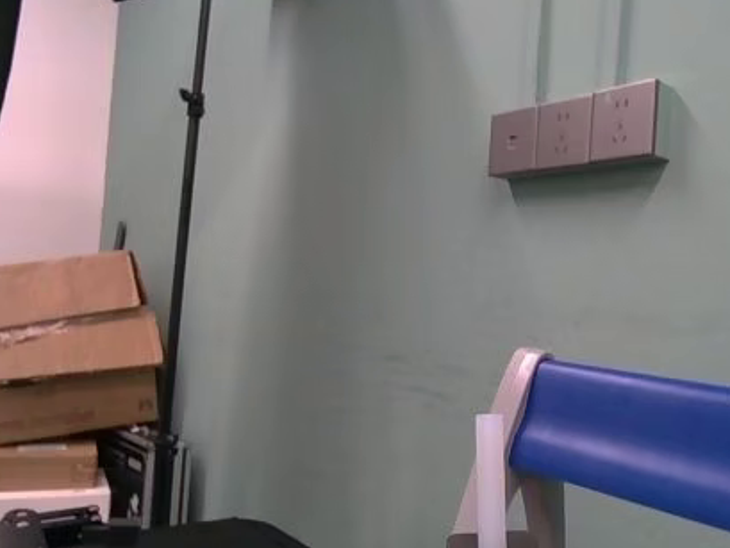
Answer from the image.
In the real scene, pixel [99, 322] and pixel [125, 18] are separated by 1.3 m, point to point.
Of pixel [99, 322] and pixel [639, 347], the shallower in depth is pixel [639, 347].
The camera is separated from pixel [125, 18] by 2.6 m.
From pixel [456, 245] to pixel [365, 447] it is 0.4 m.
The distance between the camera and pixel [357, 247] comes out to 1.3 m.
The vector from pixel [357, 247] to pixel [639, 347] has a length of 0.6 m.
In camera coordinates, pixel [365, 447] has a depth of 1.2 m.
